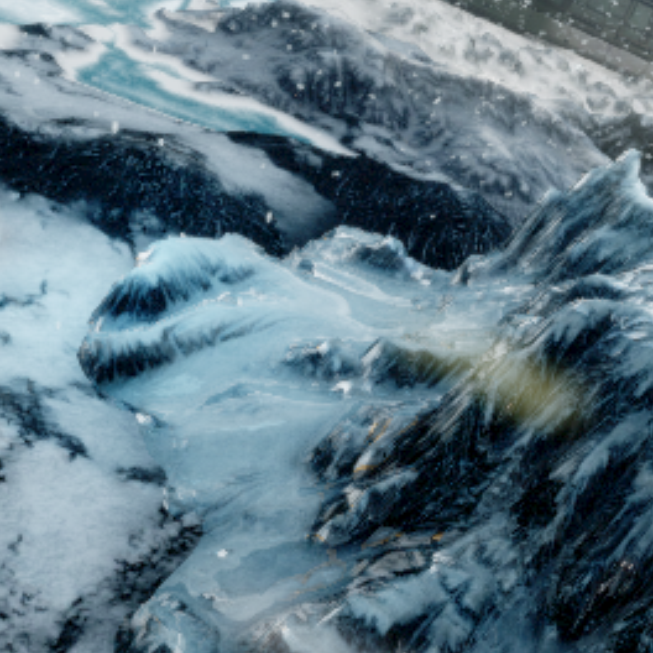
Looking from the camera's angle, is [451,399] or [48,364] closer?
[451,399]

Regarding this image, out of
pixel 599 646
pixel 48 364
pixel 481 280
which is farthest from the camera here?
pixel 481 280

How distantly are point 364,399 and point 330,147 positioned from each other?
11.0m

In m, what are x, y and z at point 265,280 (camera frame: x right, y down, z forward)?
(-0.67, -0.47, 9.92)

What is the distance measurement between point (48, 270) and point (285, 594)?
5813mm

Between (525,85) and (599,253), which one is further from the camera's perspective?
(525,85)

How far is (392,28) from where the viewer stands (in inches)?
1144

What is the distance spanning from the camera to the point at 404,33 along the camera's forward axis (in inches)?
1145

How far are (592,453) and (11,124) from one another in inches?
404

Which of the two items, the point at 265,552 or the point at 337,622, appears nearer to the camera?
the point at 337,622

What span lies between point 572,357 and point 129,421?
4330 mm

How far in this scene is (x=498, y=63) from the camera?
30.3 meters

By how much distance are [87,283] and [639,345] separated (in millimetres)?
6820

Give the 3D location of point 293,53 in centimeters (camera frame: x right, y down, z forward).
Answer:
(-60, -590, 1973)

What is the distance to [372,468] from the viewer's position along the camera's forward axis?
6.39m

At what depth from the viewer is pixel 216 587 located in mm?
5894

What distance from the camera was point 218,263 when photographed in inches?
388

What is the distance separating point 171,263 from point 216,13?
1299 cm

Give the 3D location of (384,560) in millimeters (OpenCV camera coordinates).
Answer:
(405, 1632, 5317)

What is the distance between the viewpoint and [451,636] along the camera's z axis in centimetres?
458

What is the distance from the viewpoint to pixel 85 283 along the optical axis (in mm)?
9947

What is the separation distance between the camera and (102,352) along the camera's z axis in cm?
821

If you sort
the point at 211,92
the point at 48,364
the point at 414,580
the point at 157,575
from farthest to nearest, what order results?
the point at 211,92 > the point at 48,364 > the point at 157,575 > the point at 414,580
